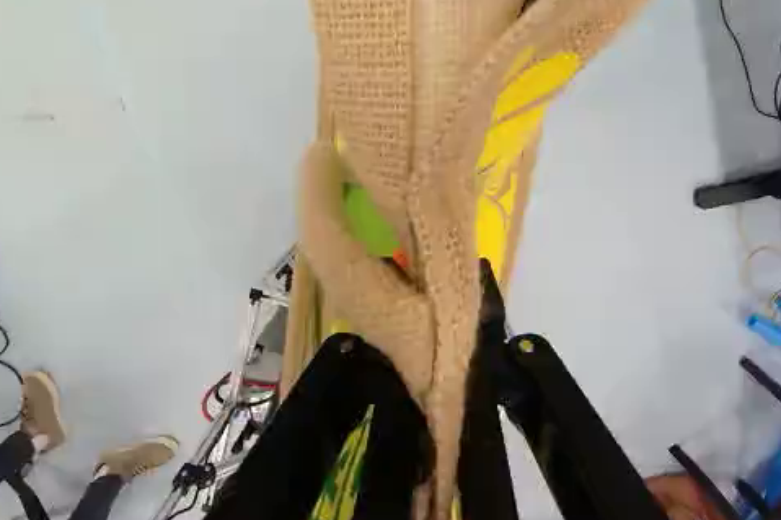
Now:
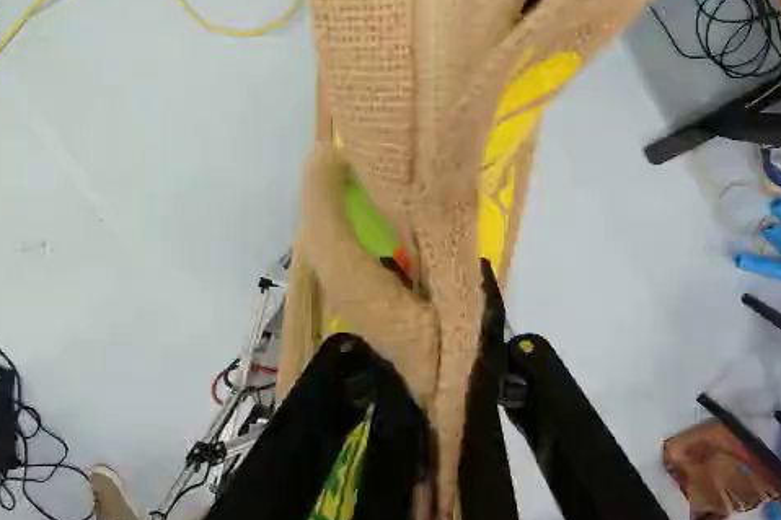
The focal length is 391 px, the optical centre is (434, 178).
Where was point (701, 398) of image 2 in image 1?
[674, 449]
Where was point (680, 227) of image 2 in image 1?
[704, 276]
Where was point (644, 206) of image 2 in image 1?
[677, 246]
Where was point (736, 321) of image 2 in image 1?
[727, 381]
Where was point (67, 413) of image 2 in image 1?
[21, 305]
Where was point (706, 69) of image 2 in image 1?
[774, 129]
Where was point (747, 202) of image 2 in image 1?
[771, 269]
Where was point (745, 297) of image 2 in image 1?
[744, 360]
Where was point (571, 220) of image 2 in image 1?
[604, 241]
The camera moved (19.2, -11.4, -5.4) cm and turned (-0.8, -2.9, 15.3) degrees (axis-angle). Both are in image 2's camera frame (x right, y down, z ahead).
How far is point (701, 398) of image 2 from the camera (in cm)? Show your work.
Match in image 1: (674, 449)
Lens distortion: small
Without the rotation = (674, 449) rotated by (0.8, 2.9, -15.3) degrees = (765, 374)
Shift in x = 765 - 701 = 64 px
Pixels from centre = 765 - 434 = 331 px
Depth = (focal length * move right - pixels from centre * move ahead) / shift = (391 * 19.2 - 331 * (-5.4)) / 64 = (7507.2 - (-1787.4)) / 64 = 9294.6 / 64 = 145.2 cm
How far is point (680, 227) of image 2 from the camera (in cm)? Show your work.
Match in image 1: (704, 276)
Lens distortion: small
Without the rotation = (704, 276) rotated by (0.8, 2.9, -15.3) degrees = (750, 194)
Shift in x = 750 - 680 = 70 px
Pixels from centre = 750 - 434 = 316 px
Depth = (focal length * move right - pixels from centre * move ahead) / shift = (391 * 19.2 - 316 * (-5.4)) / 70 = (7507.2 - (-1706.4)) / 70 = 9213.6 / 70 = 131.6 cm
